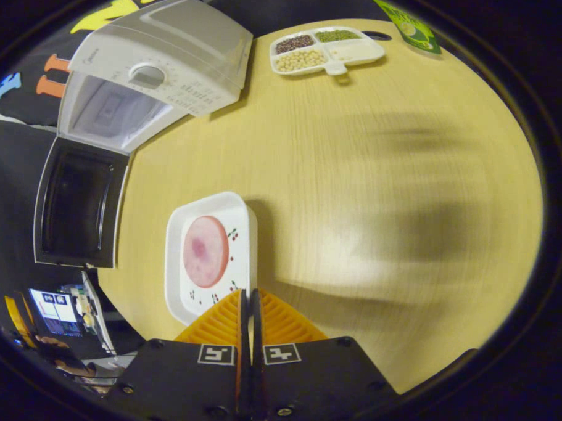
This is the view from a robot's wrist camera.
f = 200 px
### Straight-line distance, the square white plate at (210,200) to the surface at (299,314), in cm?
13.5 cm

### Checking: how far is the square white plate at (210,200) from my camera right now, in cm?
17.8 cm

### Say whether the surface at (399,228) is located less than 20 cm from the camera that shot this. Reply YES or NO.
YES

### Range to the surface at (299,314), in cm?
10.6 cm

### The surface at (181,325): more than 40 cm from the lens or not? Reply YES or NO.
NO

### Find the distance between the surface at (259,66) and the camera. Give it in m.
0.230 m

